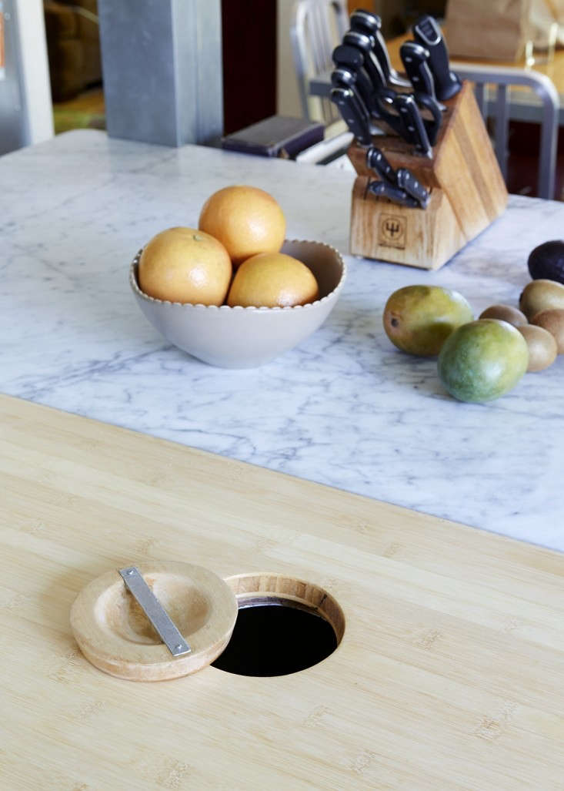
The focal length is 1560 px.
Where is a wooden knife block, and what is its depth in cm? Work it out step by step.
Location: (447, 186)
Edge pixels: (369, 256), (486, 133)
Apparent size = sqrt((486 - 369)**2 + (256 - 133)**2) = 170 px
True size ~ 20.4 cm
Distance = focal length * true size / apparent size = 1560 * 20.4 / 170 = 187.2 cm
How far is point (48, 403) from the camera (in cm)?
155.6
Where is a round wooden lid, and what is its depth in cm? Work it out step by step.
Location: (137, 635)
Edge pixels: (73, 634), (236, 608)
Apparent size = sqrt((236 - 73)**2 + (634 - 608)**2) = 165 px
True size ~ 13.0 cm
Distance = focal length * true size / apparent size = 1560 * 13.0 / 165 = 122.9 cm
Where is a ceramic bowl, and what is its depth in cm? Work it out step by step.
Location: (248, 323)
Edge pixels: (165, 336), (339, 292)
Apparent size = sqrt((339 - 165)**2 + (336 - 292)**2) = 179 px
True size ~ 18.0 cm
Distance = focal length * true size / apparent size = 1560 * 18.0 / 179 = 156.9 cm
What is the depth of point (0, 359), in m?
1.65
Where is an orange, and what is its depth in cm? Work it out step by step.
Location: (185, 267)
Edge pixels: (139, 260), (231, 275)
Apparent size = sqrt((231 - 139)**2 + (275 - 260)**2) = 93 px
True size ~ 9.2 cm
Distance = focal length * true size / apparent size = 1560 * 9.2 / 93 = 154.3 cm
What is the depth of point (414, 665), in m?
1.22
